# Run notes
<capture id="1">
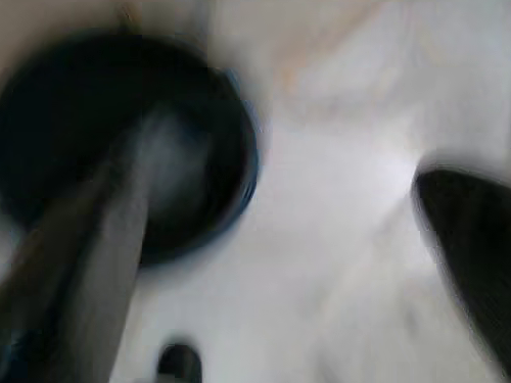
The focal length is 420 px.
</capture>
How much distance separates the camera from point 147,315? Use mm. 640 millimeters
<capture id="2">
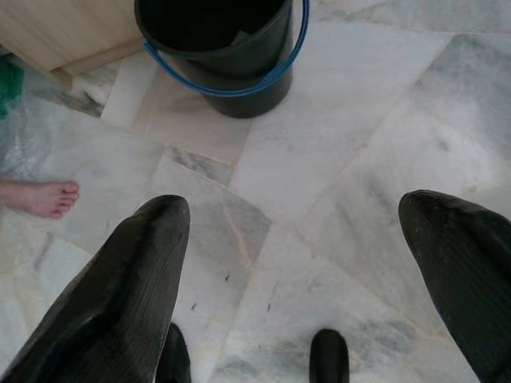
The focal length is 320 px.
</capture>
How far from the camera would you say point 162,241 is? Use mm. 75 millimeters
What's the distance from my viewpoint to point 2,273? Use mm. 814 millimeters
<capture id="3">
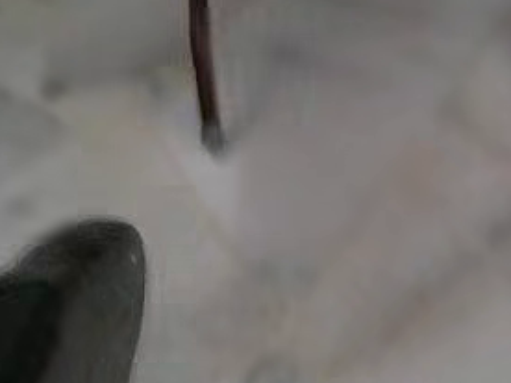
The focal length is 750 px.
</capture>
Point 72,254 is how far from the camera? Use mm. 83 millimeters
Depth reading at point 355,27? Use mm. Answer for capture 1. 778 millimeters
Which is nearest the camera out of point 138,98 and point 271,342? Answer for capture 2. Point 271,342
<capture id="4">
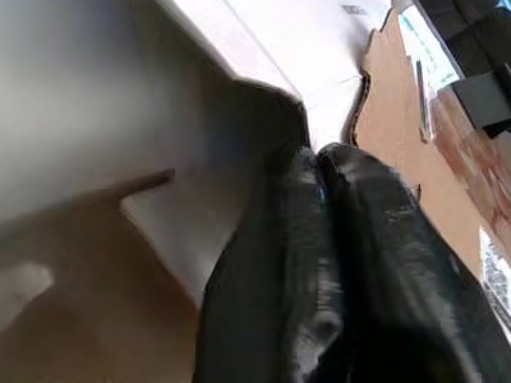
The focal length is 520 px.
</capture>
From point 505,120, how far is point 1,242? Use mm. 573 millimeters
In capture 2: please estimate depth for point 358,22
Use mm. 761 millimeters
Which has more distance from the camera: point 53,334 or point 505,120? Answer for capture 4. Point 505,120
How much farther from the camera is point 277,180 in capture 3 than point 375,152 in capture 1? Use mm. 129 millimeters
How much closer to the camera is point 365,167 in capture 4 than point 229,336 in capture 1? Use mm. 571 millimeters
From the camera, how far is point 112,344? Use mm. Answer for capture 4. 96 millimeters
